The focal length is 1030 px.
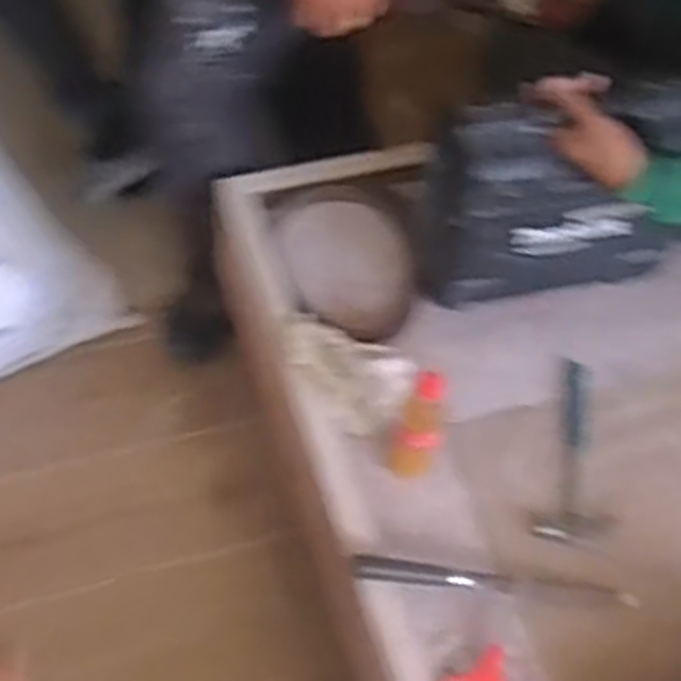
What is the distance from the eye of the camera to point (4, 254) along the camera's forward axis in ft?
4.737

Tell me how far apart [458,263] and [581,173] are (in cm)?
18.9

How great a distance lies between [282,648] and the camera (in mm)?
1443

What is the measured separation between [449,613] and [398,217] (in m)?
0.611

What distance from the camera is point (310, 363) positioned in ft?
4.004

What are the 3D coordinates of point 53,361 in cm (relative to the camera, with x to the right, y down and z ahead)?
(-44.9, 3.1, 162.2)

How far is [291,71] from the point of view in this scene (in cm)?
148.4

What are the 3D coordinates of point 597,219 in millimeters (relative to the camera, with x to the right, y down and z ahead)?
(310, -148, 1233)

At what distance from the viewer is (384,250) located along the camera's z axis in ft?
4.446

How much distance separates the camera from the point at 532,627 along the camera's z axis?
3.794 ft

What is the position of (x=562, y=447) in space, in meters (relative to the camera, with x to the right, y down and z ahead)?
(0.263, 0.125, 1.230)

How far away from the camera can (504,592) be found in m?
1.102

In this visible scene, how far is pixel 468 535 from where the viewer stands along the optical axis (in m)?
1.196

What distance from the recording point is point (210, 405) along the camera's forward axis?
161.8 centimetres

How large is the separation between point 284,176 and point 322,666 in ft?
2.152

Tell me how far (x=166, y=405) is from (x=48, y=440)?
185 millimetres

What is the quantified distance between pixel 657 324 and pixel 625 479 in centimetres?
29.2

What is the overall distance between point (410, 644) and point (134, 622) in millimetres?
579
